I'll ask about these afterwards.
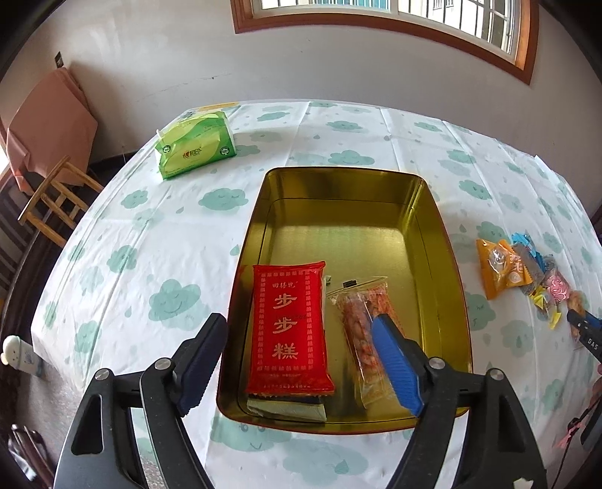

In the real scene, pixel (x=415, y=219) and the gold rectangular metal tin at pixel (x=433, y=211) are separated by 5 cm, point to point.
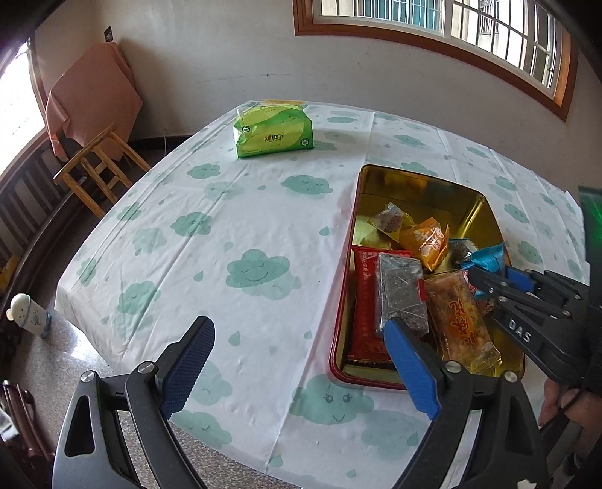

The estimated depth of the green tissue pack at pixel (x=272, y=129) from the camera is 34 cm.
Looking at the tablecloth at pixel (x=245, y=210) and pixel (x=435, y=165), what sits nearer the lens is the tablecloth at pixel (x=245, y=210).
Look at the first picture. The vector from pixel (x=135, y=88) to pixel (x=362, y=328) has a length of 187 cm.
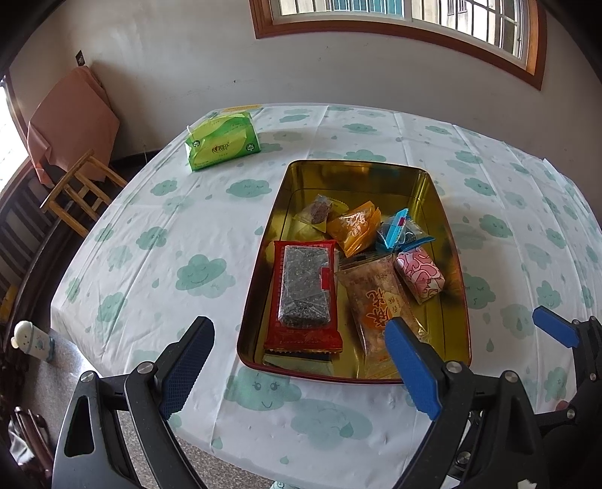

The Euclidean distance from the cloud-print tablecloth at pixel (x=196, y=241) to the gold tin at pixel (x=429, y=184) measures 30 cm.
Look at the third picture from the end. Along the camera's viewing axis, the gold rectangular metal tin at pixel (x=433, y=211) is 20 cm out.
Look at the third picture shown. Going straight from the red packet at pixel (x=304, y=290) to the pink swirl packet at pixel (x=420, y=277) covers 11 cm.
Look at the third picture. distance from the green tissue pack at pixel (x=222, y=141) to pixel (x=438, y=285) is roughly 39 cm
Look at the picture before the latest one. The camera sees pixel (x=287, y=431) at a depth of 15 cm.
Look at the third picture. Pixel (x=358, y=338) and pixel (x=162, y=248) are 27 cm apart.
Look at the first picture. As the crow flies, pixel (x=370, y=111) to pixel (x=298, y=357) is 51 cm.
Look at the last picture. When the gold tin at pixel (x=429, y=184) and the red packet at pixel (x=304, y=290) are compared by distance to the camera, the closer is the red packet.
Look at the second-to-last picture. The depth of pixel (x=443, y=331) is 15 cm.
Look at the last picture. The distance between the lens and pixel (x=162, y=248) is 28 cm.
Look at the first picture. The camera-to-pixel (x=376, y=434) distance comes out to 14 cm.
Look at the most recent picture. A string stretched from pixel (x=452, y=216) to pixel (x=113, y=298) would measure 48 cm.
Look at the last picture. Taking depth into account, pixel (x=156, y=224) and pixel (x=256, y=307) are 25 cm apart.
